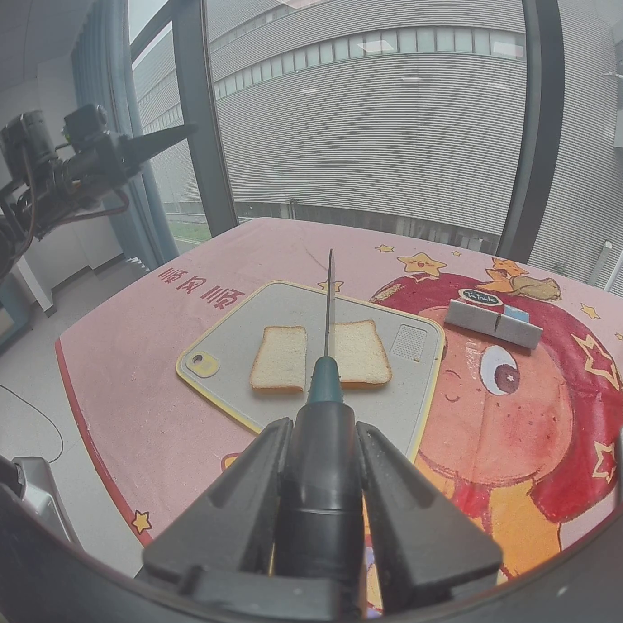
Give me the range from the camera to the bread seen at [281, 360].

22.6 cm

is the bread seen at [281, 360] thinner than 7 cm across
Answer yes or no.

yes

